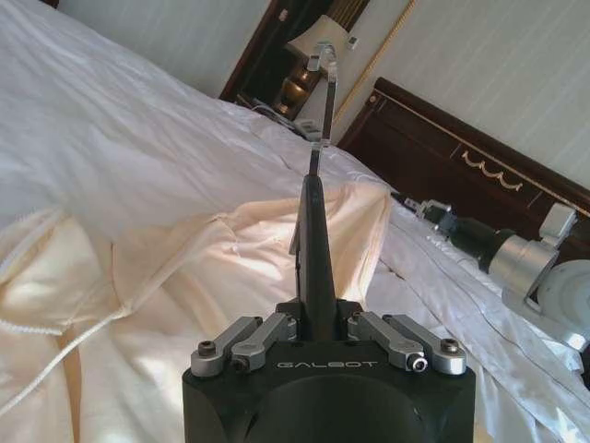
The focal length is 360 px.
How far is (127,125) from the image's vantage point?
0.721m

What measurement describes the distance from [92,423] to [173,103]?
3.460 ft

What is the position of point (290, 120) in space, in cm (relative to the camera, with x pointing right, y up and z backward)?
(-4.5, 81.1, -278.9)

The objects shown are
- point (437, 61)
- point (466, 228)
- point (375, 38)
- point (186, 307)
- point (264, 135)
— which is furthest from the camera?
point (375, 38)

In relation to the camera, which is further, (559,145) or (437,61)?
(437,61)

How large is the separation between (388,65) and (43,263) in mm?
2596

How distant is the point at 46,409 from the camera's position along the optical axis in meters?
0.220

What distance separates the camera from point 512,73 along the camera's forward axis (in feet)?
6.350

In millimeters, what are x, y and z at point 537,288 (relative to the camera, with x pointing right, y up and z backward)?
(301, -78, -449)

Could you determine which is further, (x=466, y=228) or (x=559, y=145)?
(x=559, y=145)

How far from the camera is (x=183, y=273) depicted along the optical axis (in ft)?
1.418

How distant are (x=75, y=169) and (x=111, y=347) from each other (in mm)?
331

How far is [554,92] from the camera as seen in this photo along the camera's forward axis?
1789mm

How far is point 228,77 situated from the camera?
3752mm

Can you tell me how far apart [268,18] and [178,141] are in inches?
125.01

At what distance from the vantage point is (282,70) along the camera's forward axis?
3.808 m

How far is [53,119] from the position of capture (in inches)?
21.94

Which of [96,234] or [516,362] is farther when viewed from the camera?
[516,362]

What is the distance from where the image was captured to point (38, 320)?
0.257m

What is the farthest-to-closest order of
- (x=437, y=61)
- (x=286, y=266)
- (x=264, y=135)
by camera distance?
(x=437, y=61)
(x=264, y=135)
(x=286, y=266)

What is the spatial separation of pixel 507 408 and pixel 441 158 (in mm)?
1641

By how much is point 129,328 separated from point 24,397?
74 millimetres

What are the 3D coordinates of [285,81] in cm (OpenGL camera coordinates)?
(-8.4, 107.4, -269.5)
